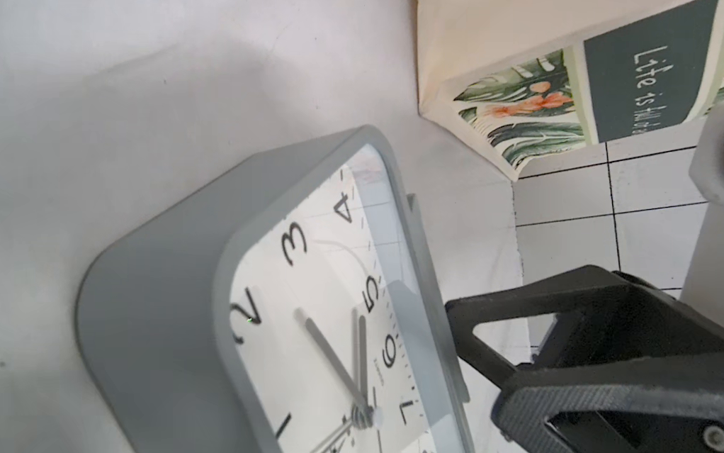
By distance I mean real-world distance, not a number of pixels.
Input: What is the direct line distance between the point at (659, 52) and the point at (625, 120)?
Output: Looks like 3.9 inches.
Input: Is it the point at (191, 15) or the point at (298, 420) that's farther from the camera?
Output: the point at (191, 15)
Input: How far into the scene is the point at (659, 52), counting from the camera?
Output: 12.3 inches, roughly.
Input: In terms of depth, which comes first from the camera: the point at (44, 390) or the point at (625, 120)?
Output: The point at (44, 390) is closer.
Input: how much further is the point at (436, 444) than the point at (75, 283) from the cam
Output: About 3.6 inches.
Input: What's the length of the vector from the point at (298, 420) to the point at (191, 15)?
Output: Estimated: 4.2 inches.
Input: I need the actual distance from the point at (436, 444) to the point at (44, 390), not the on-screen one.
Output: 5.6 inches or so.
